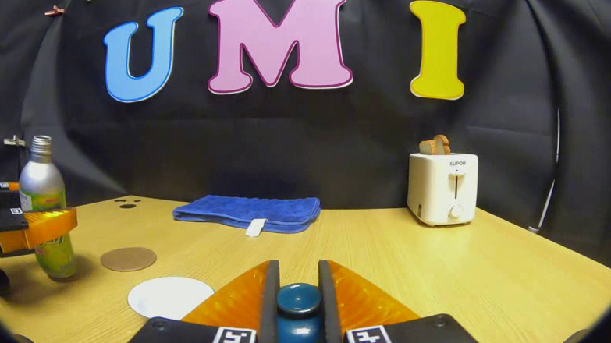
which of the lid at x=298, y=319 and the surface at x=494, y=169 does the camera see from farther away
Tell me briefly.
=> The surface at x=494, y=169 is the more distant one.
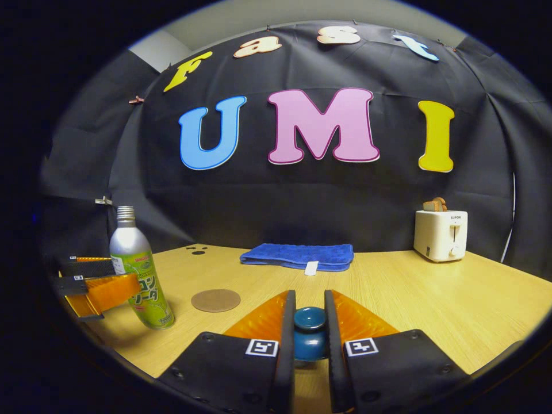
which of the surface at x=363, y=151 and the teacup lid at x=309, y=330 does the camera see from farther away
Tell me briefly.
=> The surface at x=363, y=151 is the more distant one.
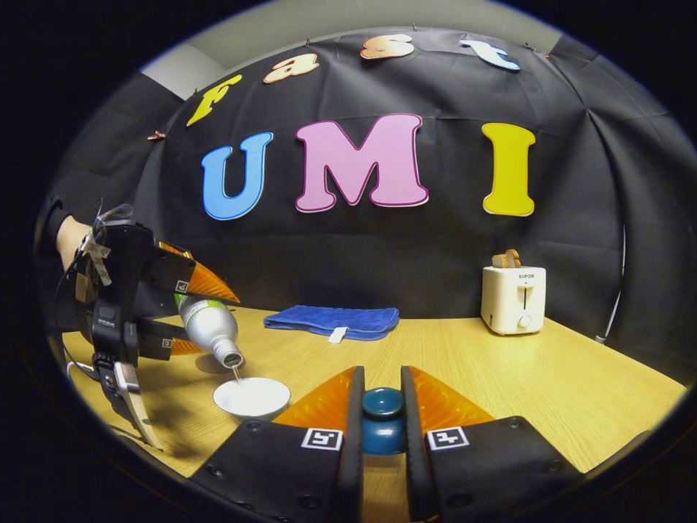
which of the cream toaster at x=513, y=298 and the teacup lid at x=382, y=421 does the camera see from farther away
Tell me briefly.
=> The cream toaster is the more distant one.
